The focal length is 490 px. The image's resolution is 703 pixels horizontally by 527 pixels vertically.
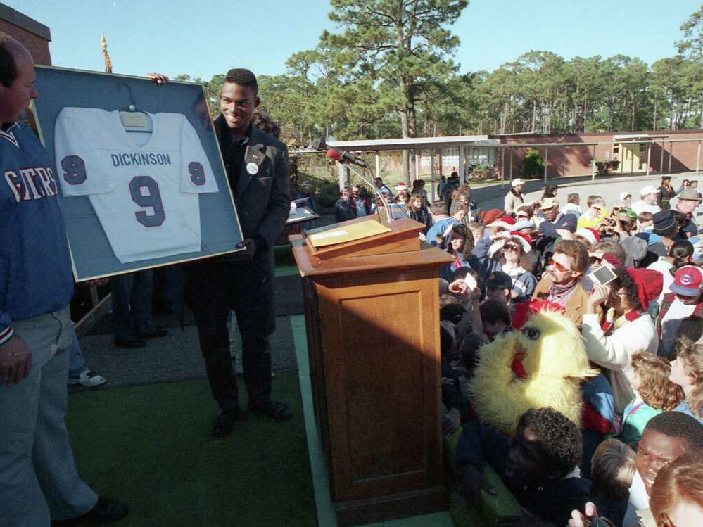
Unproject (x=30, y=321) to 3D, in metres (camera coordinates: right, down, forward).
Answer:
(-1.24, 0.22, 1.87)

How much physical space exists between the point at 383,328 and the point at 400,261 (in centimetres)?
29

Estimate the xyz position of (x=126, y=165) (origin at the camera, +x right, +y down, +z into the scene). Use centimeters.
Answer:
(-110, -48, 237)

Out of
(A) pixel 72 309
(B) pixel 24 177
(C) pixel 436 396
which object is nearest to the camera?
(B) pixel 24 177

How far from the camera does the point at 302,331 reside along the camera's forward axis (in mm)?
5051

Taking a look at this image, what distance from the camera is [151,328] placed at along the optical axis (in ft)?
16.4

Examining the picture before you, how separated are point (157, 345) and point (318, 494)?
289cm

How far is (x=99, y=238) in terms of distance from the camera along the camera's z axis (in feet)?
7.45

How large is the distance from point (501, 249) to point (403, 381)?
3.23m

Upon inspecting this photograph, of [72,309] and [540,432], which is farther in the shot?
[72,309]

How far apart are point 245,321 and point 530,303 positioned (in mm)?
1759

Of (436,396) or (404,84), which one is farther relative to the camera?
(404,84)

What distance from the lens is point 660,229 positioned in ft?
19.1

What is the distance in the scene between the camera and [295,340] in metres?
4.78

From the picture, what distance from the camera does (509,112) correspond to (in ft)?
232

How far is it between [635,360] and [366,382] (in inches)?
55.9

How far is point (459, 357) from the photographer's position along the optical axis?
307 cm

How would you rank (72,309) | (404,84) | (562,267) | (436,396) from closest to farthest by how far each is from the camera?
1. (436,396)
2. (562,267)
3. (72,309)
4. (404,84)

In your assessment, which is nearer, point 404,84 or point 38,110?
point 38,110

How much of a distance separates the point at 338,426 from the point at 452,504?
68 cm

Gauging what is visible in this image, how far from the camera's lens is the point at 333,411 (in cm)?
204

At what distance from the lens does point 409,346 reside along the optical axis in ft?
6.70

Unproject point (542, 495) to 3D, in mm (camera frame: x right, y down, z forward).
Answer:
(729, 884, 1854)
